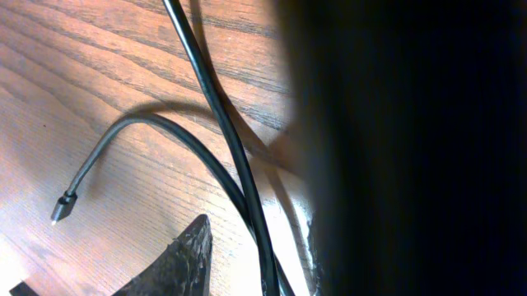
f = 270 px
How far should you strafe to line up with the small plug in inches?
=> Close to 5.8 inches left.
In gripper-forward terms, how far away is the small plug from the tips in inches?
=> Around 3.5 inches to go.
